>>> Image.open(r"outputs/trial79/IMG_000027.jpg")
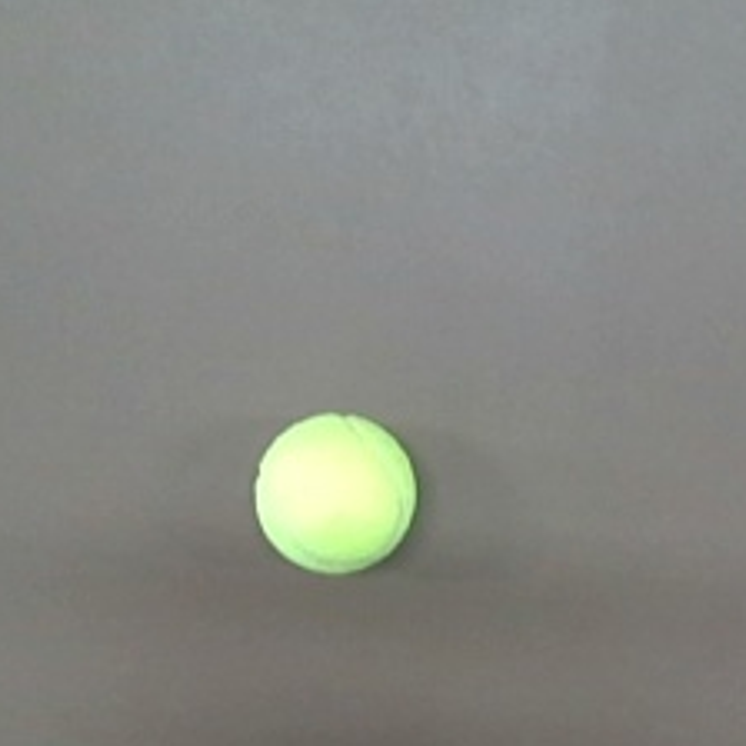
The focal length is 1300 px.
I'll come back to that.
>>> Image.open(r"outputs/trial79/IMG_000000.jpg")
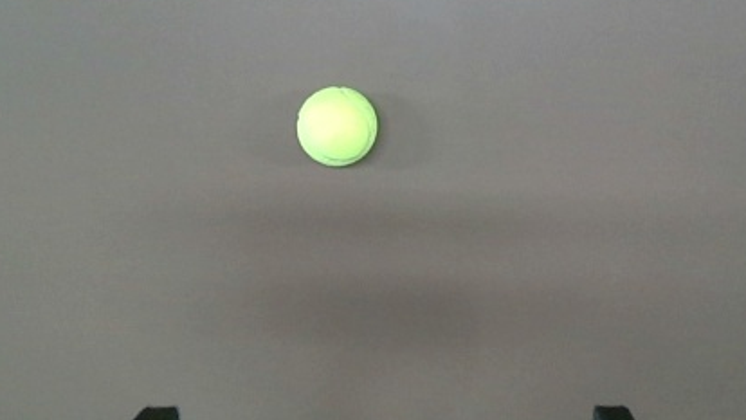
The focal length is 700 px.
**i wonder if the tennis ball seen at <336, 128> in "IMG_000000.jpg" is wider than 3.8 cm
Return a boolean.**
True

